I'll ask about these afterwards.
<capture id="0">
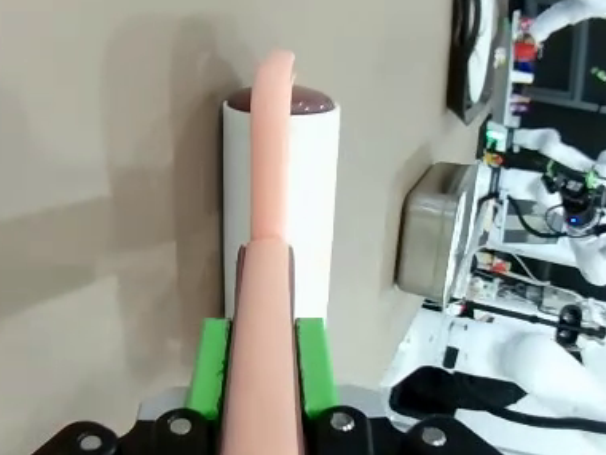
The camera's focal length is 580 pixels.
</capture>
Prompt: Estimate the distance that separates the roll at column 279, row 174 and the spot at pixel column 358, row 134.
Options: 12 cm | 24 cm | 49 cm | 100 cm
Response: 24 cm

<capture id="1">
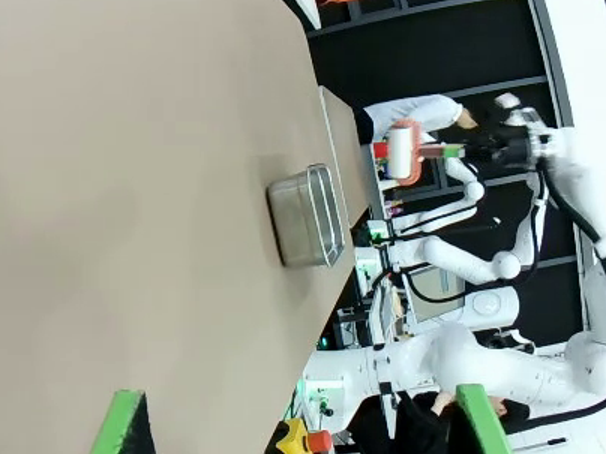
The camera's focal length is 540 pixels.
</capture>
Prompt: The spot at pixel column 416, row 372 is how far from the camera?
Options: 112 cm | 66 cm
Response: 112 cm

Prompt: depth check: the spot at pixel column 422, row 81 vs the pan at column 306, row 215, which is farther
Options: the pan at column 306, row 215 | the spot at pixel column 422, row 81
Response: the spot at pixel column 422, row 81

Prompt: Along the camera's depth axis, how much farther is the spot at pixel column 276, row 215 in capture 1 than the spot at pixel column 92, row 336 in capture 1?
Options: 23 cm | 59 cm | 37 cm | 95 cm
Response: 37 cm

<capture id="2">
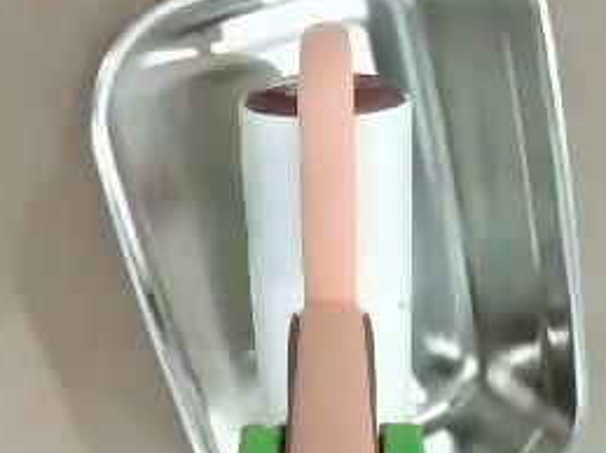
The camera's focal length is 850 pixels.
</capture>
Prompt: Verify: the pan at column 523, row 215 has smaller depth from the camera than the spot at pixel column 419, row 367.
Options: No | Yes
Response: Yes

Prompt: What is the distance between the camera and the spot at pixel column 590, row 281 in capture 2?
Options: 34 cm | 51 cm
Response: 34 cm

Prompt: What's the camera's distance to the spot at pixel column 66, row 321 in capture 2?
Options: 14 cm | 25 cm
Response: 25 cm

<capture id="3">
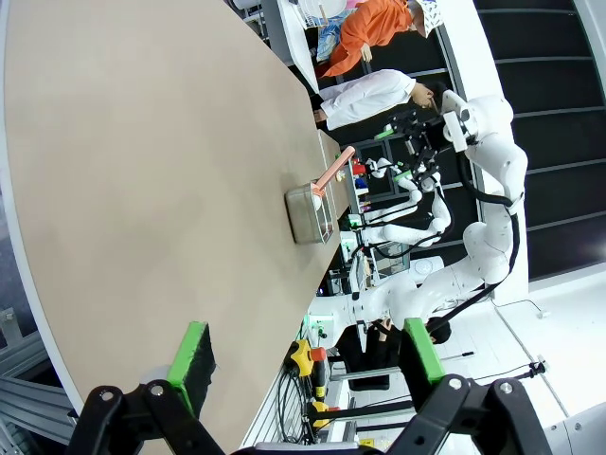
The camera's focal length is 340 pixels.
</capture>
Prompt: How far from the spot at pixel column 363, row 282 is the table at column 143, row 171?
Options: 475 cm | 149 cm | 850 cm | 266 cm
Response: 266 cm

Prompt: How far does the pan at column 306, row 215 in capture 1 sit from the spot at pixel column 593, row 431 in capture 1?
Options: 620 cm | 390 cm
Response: 390 cm

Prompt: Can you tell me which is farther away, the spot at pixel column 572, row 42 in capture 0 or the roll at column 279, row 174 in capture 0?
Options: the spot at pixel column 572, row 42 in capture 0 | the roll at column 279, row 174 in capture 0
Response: the spot at pixel column 572, row 42 in capture 0

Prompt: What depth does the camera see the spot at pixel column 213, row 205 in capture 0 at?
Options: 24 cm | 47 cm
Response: 24 cm

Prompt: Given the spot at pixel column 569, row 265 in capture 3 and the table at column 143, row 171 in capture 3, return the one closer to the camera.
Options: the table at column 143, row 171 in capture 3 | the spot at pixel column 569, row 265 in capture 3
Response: the table at column 143, row 171 in capture 3

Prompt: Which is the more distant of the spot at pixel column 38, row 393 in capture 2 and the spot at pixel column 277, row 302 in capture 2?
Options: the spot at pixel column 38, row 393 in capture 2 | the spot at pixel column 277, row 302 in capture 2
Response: the spot at pixel column 38, row 393 in capture 2

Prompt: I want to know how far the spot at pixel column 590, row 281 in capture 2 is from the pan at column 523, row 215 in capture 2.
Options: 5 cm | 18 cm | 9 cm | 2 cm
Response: 9 cm

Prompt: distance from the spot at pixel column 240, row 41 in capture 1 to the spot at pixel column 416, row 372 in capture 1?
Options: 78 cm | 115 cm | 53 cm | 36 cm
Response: 78 cm

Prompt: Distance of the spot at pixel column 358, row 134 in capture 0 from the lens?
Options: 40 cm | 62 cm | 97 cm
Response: 40 cm

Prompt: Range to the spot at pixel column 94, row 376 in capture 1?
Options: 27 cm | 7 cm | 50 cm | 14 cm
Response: 27 cm

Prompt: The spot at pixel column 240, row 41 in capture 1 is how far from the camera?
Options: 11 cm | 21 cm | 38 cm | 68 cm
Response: 68 cm

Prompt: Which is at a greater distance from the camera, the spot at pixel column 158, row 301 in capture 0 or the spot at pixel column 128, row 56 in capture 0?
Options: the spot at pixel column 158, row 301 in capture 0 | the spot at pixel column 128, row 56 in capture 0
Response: the spot at pixel column 158, row 301 in capture 0

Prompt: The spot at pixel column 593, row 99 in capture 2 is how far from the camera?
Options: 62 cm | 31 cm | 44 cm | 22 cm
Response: 31 cm

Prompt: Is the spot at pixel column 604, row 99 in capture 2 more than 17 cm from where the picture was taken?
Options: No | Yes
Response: Yes

